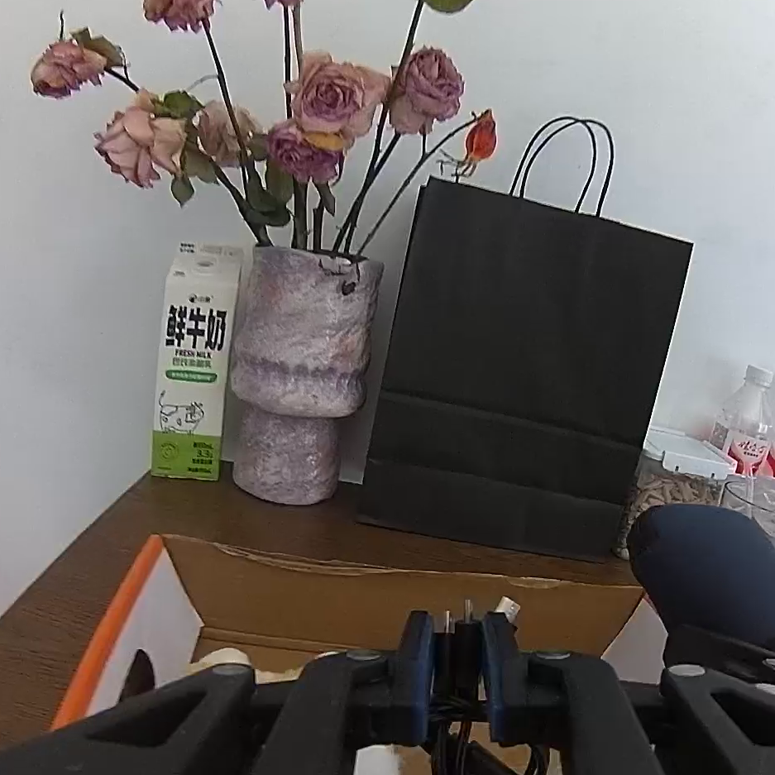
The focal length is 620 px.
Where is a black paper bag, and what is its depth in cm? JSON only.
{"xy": [523, 385], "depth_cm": 56.1}
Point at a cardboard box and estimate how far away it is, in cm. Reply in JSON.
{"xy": [382, 584], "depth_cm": 37.8}
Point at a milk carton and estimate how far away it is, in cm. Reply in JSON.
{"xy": [196, 373], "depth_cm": 55.4}
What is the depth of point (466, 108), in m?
0.559
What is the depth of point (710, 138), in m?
0.577
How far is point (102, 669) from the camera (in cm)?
23.2
